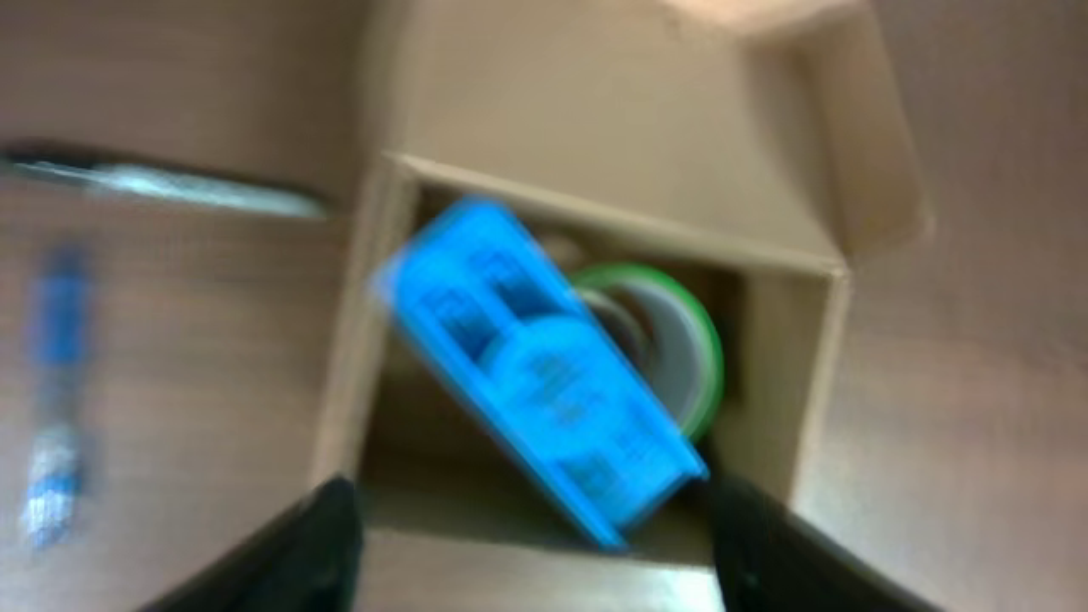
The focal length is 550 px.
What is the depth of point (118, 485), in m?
0.268
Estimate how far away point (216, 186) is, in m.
0.260
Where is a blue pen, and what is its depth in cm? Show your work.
Pixel: (62, 288)
Opposite edges: (50, 543), (62, 248)
Size in pixels = √((62 − 50)² + (543 − 248)²) = 295 px
Physical size ≈ 14.2 cm
Distance from the camera = focal length × physical size ÷ size in pixels = 550 × 14.2 ÷ 295 = 26.5 cm
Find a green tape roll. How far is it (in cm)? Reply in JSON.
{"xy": [685, 373], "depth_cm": 25.7}
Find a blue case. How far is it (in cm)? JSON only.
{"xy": [497, 322], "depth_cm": 20.3}
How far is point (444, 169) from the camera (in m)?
0.192
